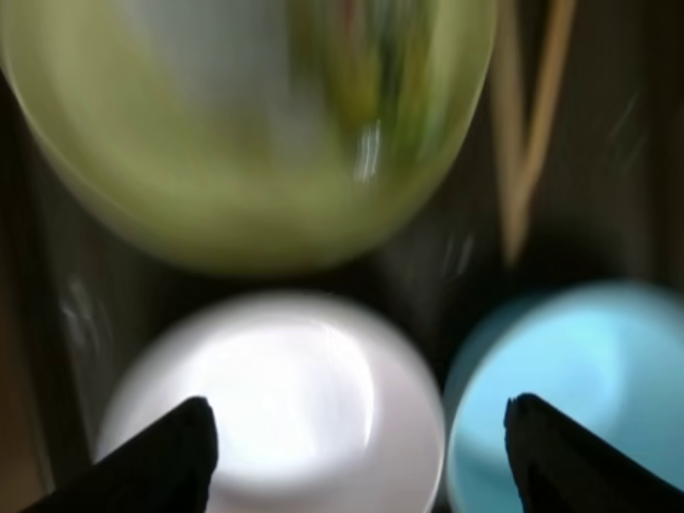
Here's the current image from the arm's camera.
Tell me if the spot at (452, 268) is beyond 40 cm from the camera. no
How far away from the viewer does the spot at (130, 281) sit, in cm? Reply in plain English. The spot at (130, 281) is at a depth of 20.5 cm.
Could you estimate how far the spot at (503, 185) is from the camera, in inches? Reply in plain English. The spot at (503, 185) lies at roughly 8.4 in from the camera.
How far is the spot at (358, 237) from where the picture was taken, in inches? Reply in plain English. The camera sees the spot at (358, 237) at a depth of 8.3 in.
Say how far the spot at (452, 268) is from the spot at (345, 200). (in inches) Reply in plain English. Measured point to point, the spot at (452, 268) and the spot at (345, 200) are 2.4 in apart.
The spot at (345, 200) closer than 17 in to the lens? yes
